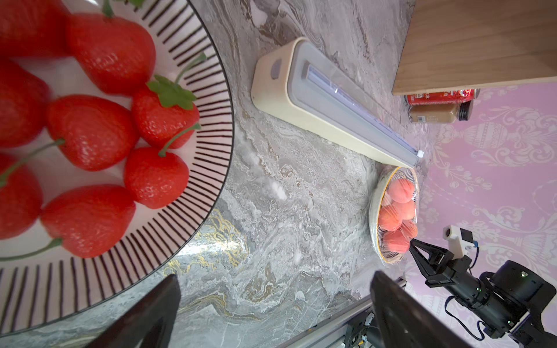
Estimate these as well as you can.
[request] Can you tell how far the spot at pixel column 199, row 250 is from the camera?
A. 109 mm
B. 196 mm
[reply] B
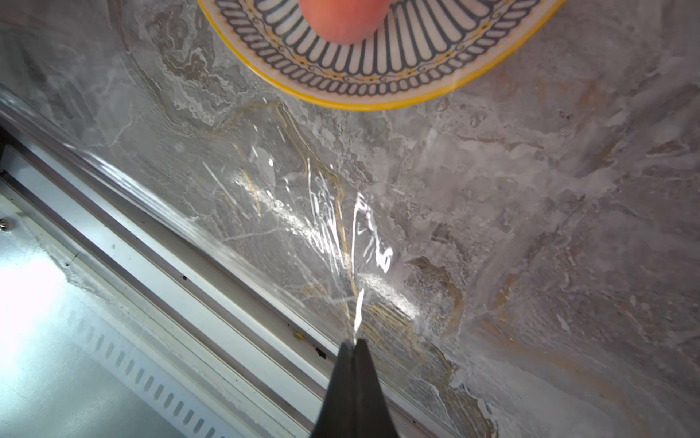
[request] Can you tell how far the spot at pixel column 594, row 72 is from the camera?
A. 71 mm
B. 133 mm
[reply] B
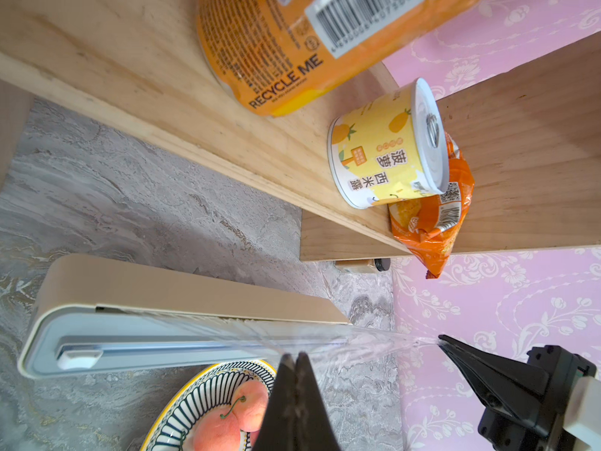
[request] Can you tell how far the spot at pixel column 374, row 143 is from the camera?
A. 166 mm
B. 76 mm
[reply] A
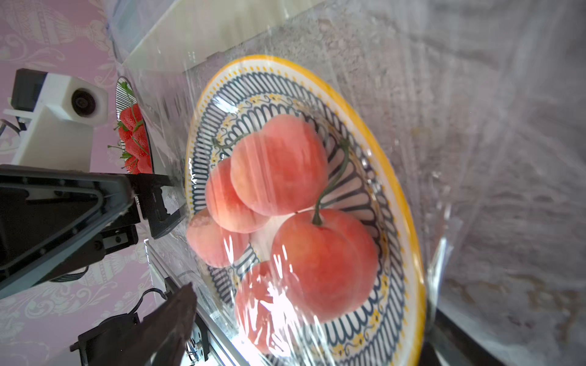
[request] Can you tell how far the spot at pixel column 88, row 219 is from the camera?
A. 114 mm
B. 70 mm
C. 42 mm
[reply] A
